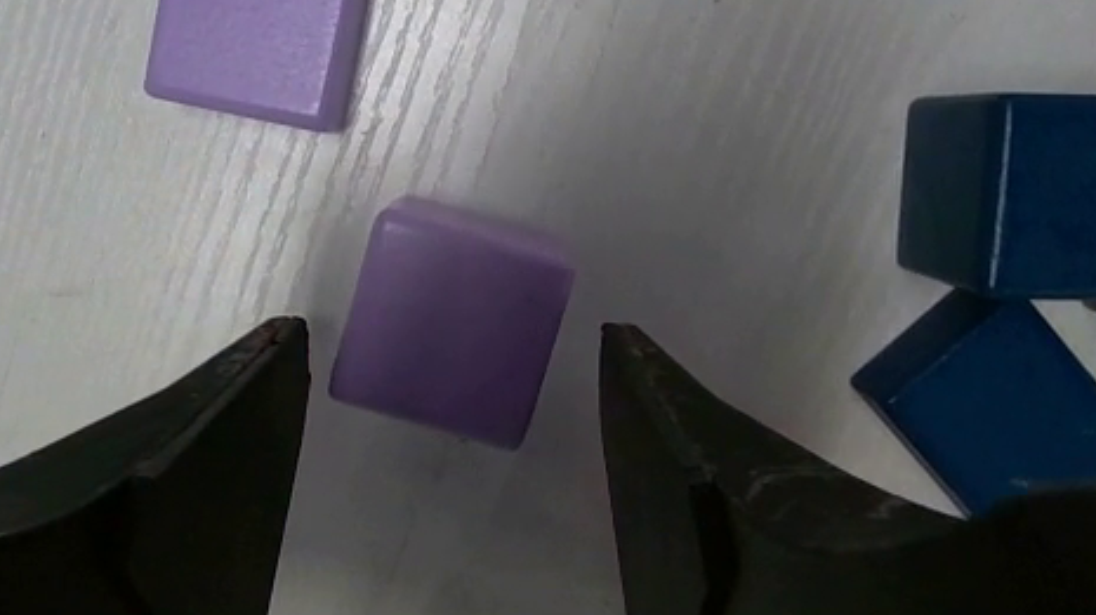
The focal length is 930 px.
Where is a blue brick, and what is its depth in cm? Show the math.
Pixel: (1035, 194)
Edges: (1046, 299), (1050, 96)
Size in pixels = √((1050 − 1046)² + (299 − 96)²) = 203 px
True size ≈ 2.9 cm
Distance from the camera = focal length × true size / size in pixels = 930 × 2.9 / 203 = 13.3 cm
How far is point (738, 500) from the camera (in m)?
0.08
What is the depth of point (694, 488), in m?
0.08
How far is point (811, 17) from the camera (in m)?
0.16
